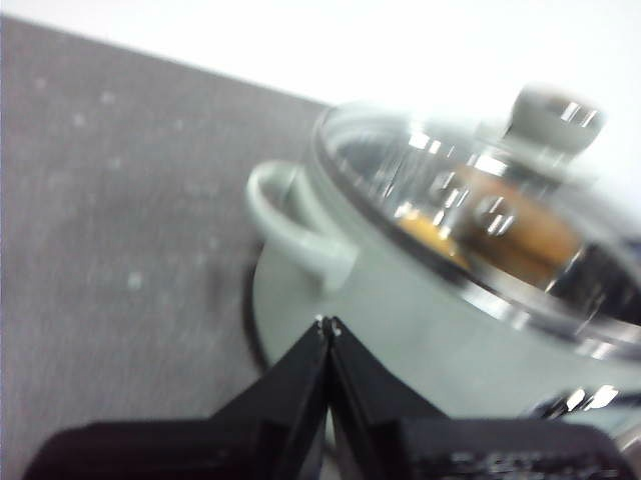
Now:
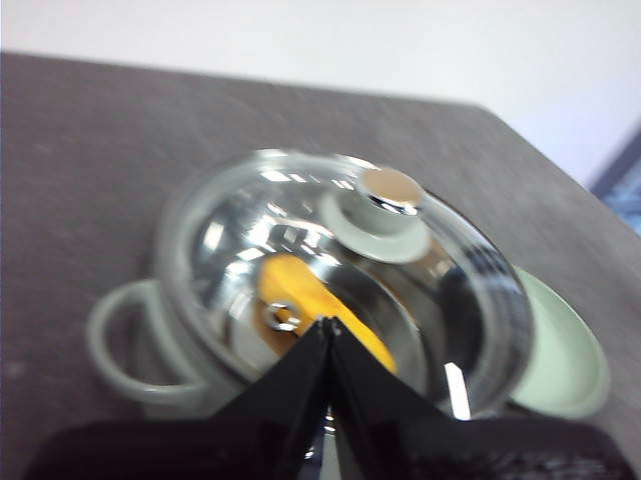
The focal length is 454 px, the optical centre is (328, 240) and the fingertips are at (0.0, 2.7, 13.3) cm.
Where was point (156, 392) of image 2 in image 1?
[310, 246]
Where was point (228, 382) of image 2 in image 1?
[387, 250]
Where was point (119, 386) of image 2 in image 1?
[275, 233]
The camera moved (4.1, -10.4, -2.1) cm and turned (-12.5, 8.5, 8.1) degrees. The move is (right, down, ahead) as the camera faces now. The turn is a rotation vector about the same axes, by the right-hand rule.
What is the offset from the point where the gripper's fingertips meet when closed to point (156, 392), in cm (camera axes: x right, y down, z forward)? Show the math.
In image 1: (310, 246)
Lens distortion: small
Without the rotation = (310, 246) rotated by (12.5, -8.5, -8.1) degrees = (234, 153)
Disparity in y = 153 - 392 = -239 px
Pixels from centre = 153 - 240 = -87 px
Depth = (focal length · move down - pixels from centre · move ahead) / disparity = (454 · (-10.4) - (-87) · (-2.1)) / (-239) = (-4721.6 - 182.7) / (-239) = -4904.3 / (-239) = 20.5 cm
Right of the camera = (x - centre x) · depth / focal length = (156 - 328) · 20.5 / 454 = -7.8 cm
Down from the camera = (y - centre y) · depth / focal length = (392 - 240) · 20.5 / 454 = 6.9 cm
From the fingertips = (right, down, depth) - fingertips = (-7.8, 6.9, 20.5) - (0.0, 2.7, 13.3) = (-7.8, 4.2, 7.2) cm
Between the fingers? no
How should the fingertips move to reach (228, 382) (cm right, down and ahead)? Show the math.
In image 1: (387, 250)
Lens distortion: small
Without the rotation = (387, 250) rotated by (12.5, -8.5, -8.1) degrees = (314, 146)
Disparity in y = 146 - 382 = -236 px
Pixels from centre = 146 - 240 = -94 px
Depth = (focal length · move down - pixels from centre · move ahead) / disparity = (454 · (-10.4) - (-94) · (-2.1)) / (-236) = (-4721.6 - 197.4) / (-236) = -4919 / (-236) = 20.8 cm
Right of the camera = (x - centre x) · depth / focal length = (228 - 328) · 20.8 / 454 = -4.6 cm
Down from the camera = (y - centre y) · depth / focal length = (382 - 240) · 20.8 / 454 = 6.5 cm
From the fingertips = (right, down, depth) - fingertips = (-4.6, 6.5, 20.8) - (0.0, 2.7, 13.3) = (-4.6, 3.8, 7.5) cm
Between the fingers? no
